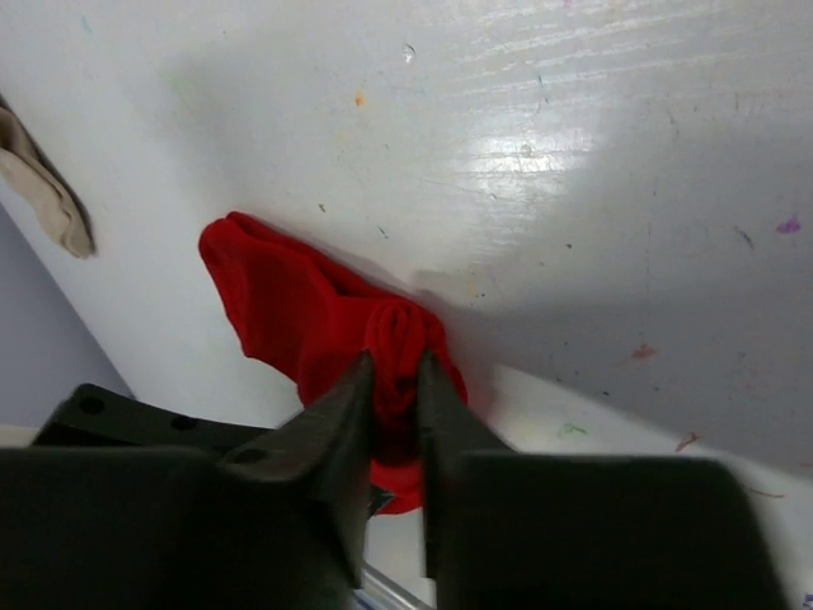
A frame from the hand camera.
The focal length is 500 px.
(1) Would carrying the beige sock at 60,219 to the red sock at 302,314 move it farther from the camera or closer to the camera?
Solution: closer
(2) Where is the red sock at 302,314 vertically in the frame compared to the beige sock at 60,219, up or down?
Solution: down
(3) To line up with the beige sock at 60,219, should the gripper slide right or left?
Solution: left
(4) Seen from the wrist camera, is moving the red sock at 302,314 toward the beige sock at 60,219 a move to the right or to the left?
Solution: left
